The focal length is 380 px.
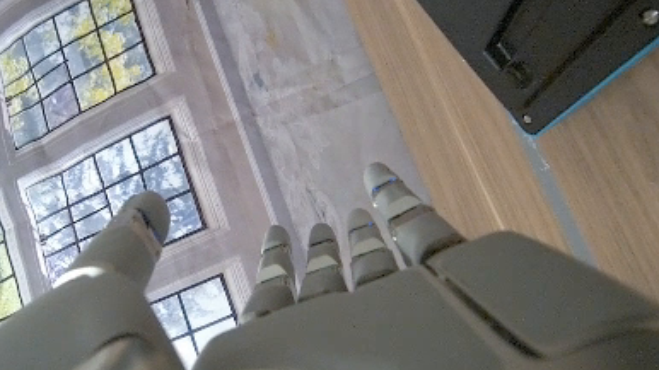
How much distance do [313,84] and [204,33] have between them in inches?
7.11

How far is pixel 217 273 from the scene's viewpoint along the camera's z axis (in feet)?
1.673

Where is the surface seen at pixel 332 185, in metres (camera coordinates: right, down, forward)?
(-0.001, 0.001, 0.536)

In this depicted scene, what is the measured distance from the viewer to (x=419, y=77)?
16.72 inches

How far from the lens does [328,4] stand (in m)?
0.573

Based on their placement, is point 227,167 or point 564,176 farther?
point 227,167

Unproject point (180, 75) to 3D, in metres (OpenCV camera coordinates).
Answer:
(-0.226, -0.151, 0.544)

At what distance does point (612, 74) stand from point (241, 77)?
0.455 metres

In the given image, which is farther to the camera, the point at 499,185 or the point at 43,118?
the point at 43,118

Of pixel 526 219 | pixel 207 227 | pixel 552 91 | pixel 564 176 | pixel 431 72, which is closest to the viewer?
pixel 552 91

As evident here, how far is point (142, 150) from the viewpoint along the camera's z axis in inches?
20.83

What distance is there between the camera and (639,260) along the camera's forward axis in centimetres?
23.9

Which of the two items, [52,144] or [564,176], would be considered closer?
[564,176]

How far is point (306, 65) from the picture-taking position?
0.558 metres

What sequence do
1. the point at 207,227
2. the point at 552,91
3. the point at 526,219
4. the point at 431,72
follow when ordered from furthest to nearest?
the point at 207,227, the point at 431,72, the point at 526,219, the point at 552,91

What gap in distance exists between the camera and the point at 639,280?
245 mm

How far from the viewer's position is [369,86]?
1.839ft

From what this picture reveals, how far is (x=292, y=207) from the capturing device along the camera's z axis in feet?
1.729

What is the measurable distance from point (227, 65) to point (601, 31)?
0.470 m

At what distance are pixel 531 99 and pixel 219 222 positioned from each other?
0.403 metres

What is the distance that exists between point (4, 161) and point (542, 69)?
71.5 cm

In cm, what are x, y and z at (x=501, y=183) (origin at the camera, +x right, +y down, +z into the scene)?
(13.6, 0.0, 34.8)

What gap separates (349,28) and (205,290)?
0.401 m
